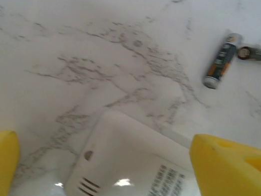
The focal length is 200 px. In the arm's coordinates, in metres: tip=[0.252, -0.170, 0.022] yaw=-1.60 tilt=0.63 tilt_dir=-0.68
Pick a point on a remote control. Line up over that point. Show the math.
Remote control: at (128, 168)
Spot straight below the gripper: (95, 134)
Offset right in the picture ≈ 0.013 m
Offset up in the picture ≈ -0.016 m
Picture right, in the arm's axes = (cos(yaw), sin(yaw)) = (cos(-1.60), sin(-1.60)) = (-0.029, -1.000)
Picture up, in the arm's axes = (-sin(yaw), cos(yaw)) = (1.000, -0.029)
Move = offset right × picture right + offset up × picture up = 0.013 × (-0.029, -1.000) + (-0.016) × (1.000, -0.029) = (-0.016, -0.013) m
Target = tip + move = (0.252, -0.170) + (-0.016, -0.013) = (0.236, -0.183) m
Distance to move = √((-0.016)² + (-0.013)²) = 0.021 m
Lined up to begin with (within 0.02 m)? 0.021 ≥ 0.02, so no
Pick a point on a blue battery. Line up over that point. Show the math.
Blue battery: at (222, 60)
Spot straight below the gripper: (95, 134)
Offset right in the picture ≈ 0.088 m
Offset up in the picture ≈ 0.043 m
Picture right, in the arm's axes = (cos(yaw), sin(yaw)) = (cos(-1.60), sin(-1.60)) = (-0.029, -1.000)
Picture up, in the arm's axes = (-sin(yaw), cos(yaw)) = (1.000, -0.029)
Move = offset right × picture right + offset up × picture up = 0.088 × (-0.029, -1.000) + 0.043 × (1.000, -0.029) = (0.040, -0.089) m
Target = tip + move = (0.252, -0.170) + (0.040, -0.089) = (0.292, -0.259) m
Distance to move = √(0.040² + (-0.089)²) = 0.098 m
Lined up to begin with (within 0.02 m)? 0.098 ≥ 0.02, so no
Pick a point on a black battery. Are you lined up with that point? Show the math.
Black battery: at (252, 53)
Spot straight below the gripper: (95, 134)
Offset right in the picture ≈ 0.117 m
Offset up in the picture ≈ 0.048 m
Picture right, in the arm's axes = (cos(yaw), sin(yaw)) = (cos(-1.60), sin(-1.60)) = (-0.029, -1.000)
Picture up, in the arm's axes = (-sin(yaw), cos(yaw)) = (1.000, -0.029)
Move = offset right × picture right + offset up × picture up = 0.117 × (-0.029, -1.000) + 0.048 × (1.000, -0.029) = (0.045, -0.118) m
Target = tip + move = (0.252, -0.170) + (0.045, -0.118) = (0.297, -0.288) m
Distance to move = √(0.045² + (-0.118)²) = 0.126 m
Lined up (within 0.02 m)? 0.126 ≥ 0.02, so no
